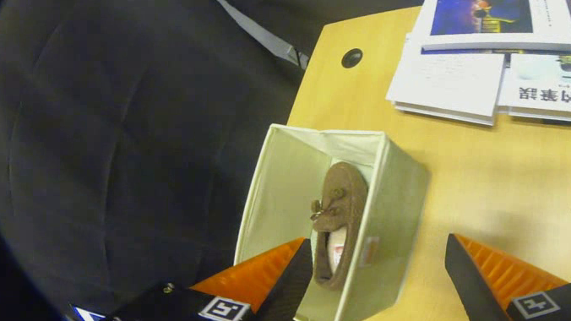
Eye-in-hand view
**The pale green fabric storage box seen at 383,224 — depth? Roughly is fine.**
28 cm.

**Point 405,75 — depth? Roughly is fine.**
38 cm.

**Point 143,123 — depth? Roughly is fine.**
77 cm.

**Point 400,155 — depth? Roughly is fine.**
29 cm.

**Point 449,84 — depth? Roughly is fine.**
32 cm.

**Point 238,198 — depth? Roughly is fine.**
100 cm.

